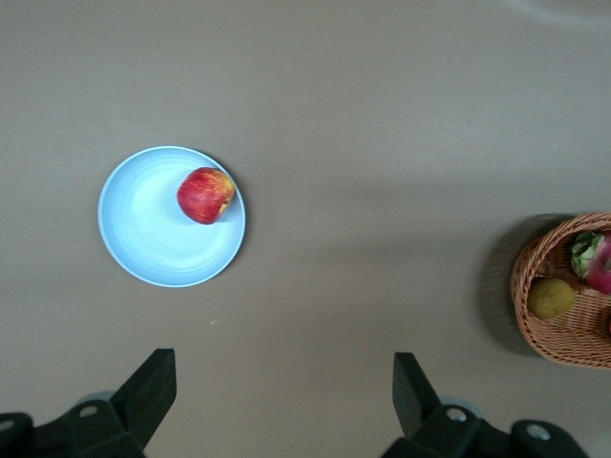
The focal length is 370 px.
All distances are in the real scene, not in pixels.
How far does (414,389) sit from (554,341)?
0.61m

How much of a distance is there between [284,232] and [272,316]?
5.30 inches

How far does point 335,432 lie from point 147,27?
2.245 ft

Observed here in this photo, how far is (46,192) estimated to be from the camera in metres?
0.52

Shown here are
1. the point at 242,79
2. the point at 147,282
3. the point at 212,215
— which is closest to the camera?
the point at 212,215

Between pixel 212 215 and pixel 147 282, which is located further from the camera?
pixel 147 282

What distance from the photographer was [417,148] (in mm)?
559

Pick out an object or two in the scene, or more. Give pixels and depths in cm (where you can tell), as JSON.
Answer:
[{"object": "brown wicker basket", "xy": [536, 272]}, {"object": "pale blue plate", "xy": [153, 239], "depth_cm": 53.7}, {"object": "red apple", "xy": [206, 194], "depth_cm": 46.8}]

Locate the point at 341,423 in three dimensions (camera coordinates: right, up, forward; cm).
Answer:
(5.5, -32.2, 62.3)

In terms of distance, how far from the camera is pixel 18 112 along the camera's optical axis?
1.629ft

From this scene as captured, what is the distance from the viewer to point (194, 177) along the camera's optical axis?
1.553 feet

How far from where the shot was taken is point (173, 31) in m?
0.50

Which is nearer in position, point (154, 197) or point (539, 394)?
point (154, 197)

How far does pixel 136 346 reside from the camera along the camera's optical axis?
0.57 m

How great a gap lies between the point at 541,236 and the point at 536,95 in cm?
22.2

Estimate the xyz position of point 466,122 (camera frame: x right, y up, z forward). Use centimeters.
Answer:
(24.0, 16.8, 56.0)

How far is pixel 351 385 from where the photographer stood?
614mm

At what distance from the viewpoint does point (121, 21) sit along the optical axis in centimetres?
49.1
